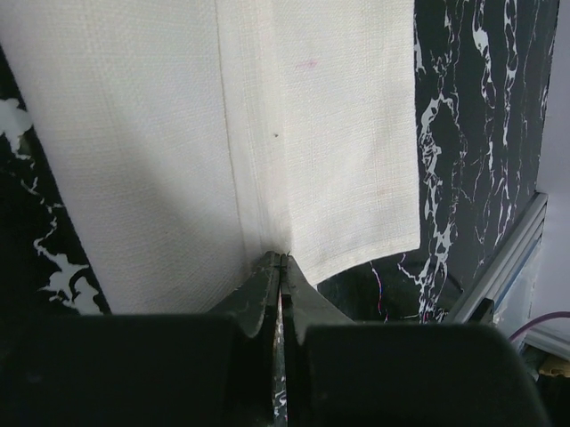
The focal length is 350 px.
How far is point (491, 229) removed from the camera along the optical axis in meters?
0.365

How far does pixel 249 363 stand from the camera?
0.049 meters

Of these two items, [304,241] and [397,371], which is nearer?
[397,371]

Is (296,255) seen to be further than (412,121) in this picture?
No

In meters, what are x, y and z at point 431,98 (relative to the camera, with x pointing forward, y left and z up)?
(0.221, -0.093, 0.076)

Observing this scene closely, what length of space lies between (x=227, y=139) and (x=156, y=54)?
0.036 m

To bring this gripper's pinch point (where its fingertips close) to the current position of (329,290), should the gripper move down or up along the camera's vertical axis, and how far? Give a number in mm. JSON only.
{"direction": "down", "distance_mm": 22}

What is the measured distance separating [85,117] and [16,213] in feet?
0.103

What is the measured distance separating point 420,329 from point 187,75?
0.108 metres

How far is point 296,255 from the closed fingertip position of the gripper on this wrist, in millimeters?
15

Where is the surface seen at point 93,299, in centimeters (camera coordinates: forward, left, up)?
(11.0, 6.2, -2.6)

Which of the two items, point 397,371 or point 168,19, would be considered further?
point 168,19

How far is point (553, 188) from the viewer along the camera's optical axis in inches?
19.24

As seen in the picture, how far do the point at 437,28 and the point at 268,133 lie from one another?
0.143m

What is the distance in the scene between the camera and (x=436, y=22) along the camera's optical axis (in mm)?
204

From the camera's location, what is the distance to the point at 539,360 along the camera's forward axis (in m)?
0.620

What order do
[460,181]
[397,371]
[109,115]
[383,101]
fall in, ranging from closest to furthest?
[397,371]
[109,115]
[383,101]
[460,181]

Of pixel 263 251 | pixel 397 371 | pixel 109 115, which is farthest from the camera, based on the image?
pixel 263 251

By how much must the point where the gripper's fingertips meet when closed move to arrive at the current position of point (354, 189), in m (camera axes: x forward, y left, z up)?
(0.028, -0.036, 0.033)

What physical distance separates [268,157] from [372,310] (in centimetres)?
14.4

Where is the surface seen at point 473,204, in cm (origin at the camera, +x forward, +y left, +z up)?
(31.4, -17.0, 1.2)

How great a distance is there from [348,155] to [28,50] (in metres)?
0.127

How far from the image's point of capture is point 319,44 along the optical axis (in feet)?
0.477

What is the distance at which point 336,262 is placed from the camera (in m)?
0.182

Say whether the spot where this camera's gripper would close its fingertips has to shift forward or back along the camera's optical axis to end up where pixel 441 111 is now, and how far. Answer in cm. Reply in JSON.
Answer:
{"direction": "forward", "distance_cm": 8.4}

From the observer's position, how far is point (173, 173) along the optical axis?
116mm

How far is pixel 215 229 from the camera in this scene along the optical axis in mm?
132
